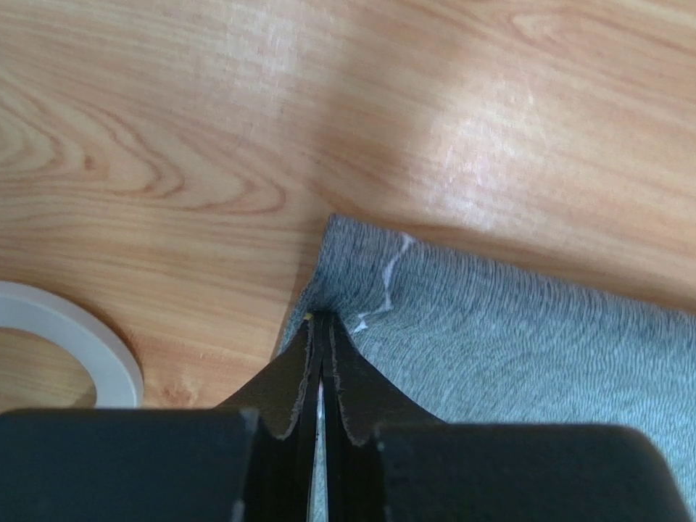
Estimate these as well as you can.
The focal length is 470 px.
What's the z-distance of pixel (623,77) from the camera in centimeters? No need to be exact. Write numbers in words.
eleven centimetres
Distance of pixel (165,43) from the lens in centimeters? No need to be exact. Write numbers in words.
eleven centimetres
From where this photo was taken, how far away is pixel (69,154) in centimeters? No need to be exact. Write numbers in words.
thirteen centimetres
